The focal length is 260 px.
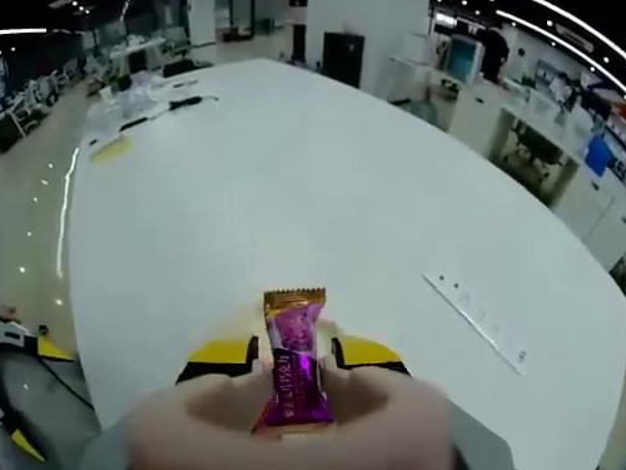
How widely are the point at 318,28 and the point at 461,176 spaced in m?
2.79

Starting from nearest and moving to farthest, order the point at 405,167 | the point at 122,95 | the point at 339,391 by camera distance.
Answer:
1. the point at 339,391
2. the point at 405,167
3. the point at 122,95

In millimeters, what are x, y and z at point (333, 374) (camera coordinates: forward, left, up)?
(90, -9, -52)

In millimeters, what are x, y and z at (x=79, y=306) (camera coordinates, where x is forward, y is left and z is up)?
(316, 402, -133)

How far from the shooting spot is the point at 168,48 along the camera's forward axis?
4.09m

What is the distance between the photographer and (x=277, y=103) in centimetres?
88.5

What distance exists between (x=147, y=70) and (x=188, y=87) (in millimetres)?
4327

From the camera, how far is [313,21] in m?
2.36

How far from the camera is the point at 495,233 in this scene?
0.52m

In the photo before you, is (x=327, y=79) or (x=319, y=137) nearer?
(x=319, y=137)

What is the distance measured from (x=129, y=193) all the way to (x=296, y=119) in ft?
1.80

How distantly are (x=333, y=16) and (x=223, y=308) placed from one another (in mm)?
3066

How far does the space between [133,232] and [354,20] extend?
283.1 cm

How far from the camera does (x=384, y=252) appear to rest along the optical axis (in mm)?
463

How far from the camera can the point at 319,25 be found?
2.34 m

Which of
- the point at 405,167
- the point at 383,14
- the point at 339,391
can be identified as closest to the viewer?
the point at 339,391

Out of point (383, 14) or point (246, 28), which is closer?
point (383, 14)

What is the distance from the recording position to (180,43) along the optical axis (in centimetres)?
431.0

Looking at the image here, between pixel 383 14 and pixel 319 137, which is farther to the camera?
pixel 383 14

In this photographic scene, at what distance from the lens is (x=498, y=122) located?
1615mm

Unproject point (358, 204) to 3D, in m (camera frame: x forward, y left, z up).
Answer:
(0.541, -0.095, 0.062)

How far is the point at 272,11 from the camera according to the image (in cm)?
447.5

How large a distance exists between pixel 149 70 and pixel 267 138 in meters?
5.06
